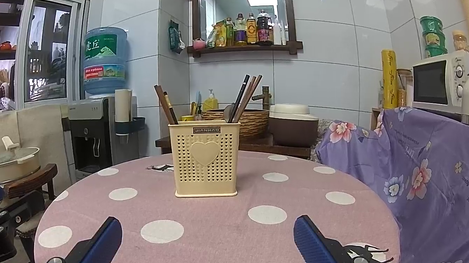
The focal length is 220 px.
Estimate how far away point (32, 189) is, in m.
0.493
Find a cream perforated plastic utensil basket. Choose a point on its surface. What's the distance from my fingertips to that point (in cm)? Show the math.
Where the fingertips would meet: pixel (209, 215), depth: about 12.9 cm
Cream perforated plastic utensil basket: pixel (205, 160), depth: about 43.5 cm
Ahead = object depth - fingertip depth = 43.5 - 12.9 = 30.6 cm
Right of the fingertips: about -0.4 cm
Down from the fingertips: about -2.9 cm
Distance = sqrt(ahead^2 + right^2 + down^2) = sqrt(30.6^2 + (-0.4)^2 + (-2.9)^2) = 30.7 cm
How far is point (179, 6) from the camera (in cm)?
122.2
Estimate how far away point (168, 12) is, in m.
1.118
